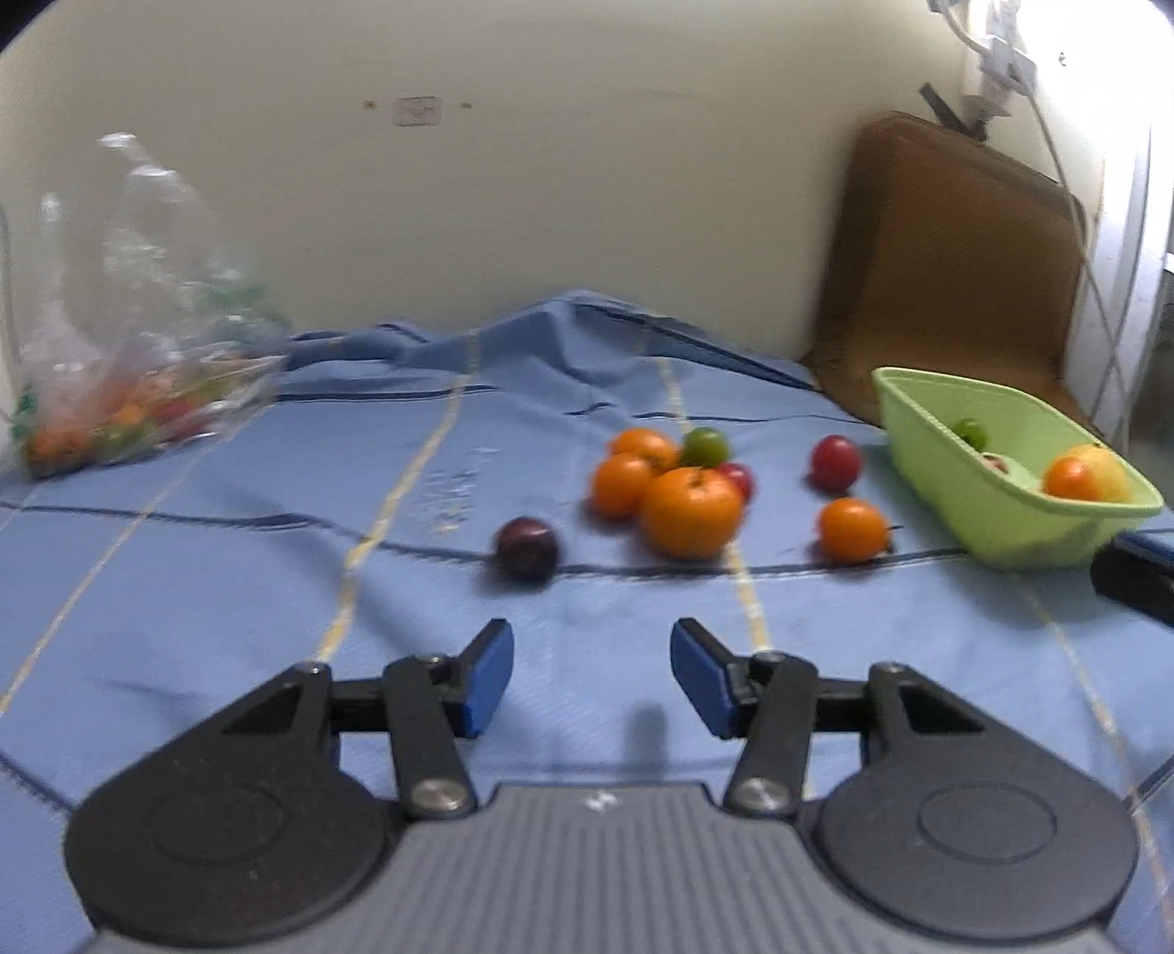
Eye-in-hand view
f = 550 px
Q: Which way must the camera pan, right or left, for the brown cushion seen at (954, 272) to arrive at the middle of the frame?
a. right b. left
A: a
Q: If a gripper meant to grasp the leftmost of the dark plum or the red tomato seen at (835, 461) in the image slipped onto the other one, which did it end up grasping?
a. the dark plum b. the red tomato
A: b
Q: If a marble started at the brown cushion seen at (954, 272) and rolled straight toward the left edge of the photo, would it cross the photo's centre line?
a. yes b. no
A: a
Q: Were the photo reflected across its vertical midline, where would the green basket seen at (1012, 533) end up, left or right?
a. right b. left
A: b
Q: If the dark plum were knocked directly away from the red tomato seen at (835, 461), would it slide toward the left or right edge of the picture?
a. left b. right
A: a
